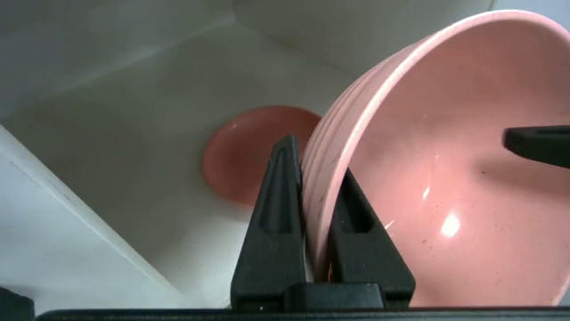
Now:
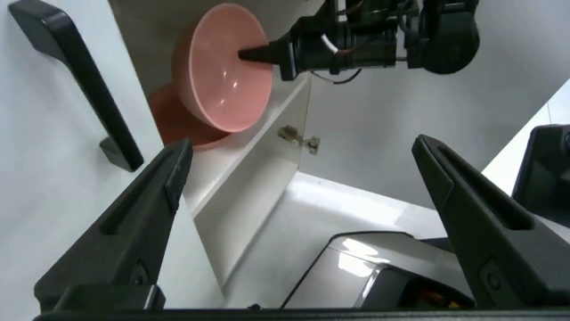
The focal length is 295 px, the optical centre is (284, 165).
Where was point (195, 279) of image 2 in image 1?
out of view
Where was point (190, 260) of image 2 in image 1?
out of view
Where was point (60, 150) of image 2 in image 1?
out of view
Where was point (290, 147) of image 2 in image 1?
hidden
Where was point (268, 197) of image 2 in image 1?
hidden
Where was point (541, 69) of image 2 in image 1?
out of view
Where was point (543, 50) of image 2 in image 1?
out of view
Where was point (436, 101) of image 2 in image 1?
out of view
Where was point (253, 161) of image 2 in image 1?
hidden
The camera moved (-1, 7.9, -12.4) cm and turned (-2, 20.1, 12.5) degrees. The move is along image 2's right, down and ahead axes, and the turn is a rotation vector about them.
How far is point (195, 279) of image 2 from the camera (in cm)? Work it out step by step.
Same point in image 1: out of view, so can't triangulate
Depth ≈ 40.0 cm
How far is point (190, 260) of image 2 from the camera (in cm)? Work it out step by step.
Same point in image 1: out of view, so can't triangulate
Depth ≈ 36.2 cm
